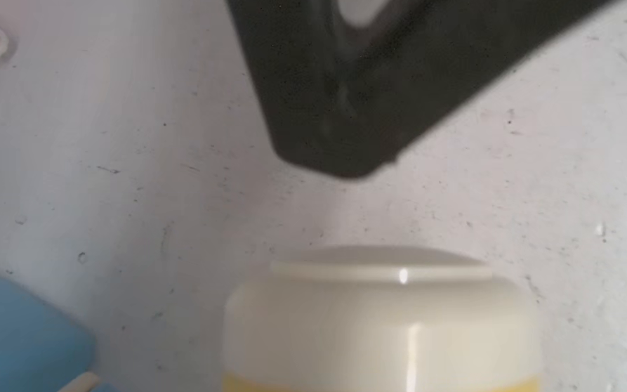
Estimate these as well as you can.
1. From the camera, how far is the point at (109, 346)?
170mm
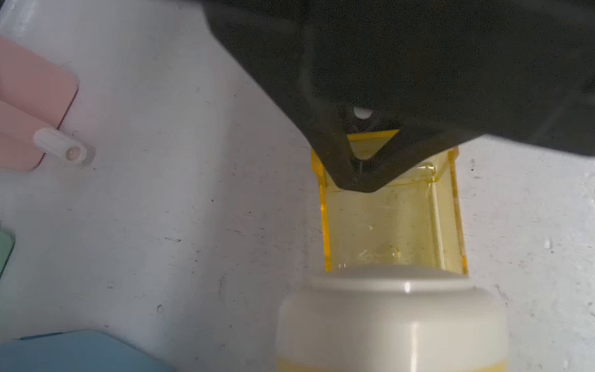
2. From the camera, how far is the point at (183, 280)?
172mm
